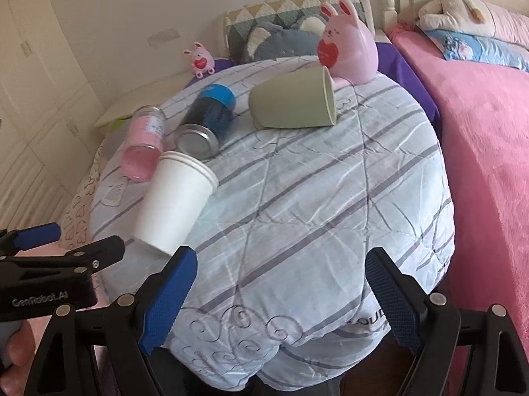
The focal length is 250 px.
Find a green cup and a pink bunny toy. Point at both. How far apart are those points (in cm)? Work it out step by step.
Green cup: pixel (298, 99), depth: about 27.1 cm
Pink bunny toy: pixel (347, 50), depth: about 32.0 cm
Difference across the image: about 13.1 cm
Depth difference = 32.0 - 27.1 = 4.9 cm
Straight-line distance = sqrt(difference across the image^2 + depth difference^2) = sqrt(13.1^2 + 4.9^2) = 14.0 cm
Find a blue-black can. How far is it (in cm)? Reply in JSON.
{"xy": [201, 132], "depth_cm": 28.4}
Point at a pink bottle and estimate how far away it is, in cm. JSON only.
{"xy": [144, 141], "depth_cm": 28.4}
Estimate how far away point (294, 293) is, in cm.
17.7
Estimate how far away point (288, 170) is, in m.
0.26
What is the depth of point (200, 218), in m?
0.25
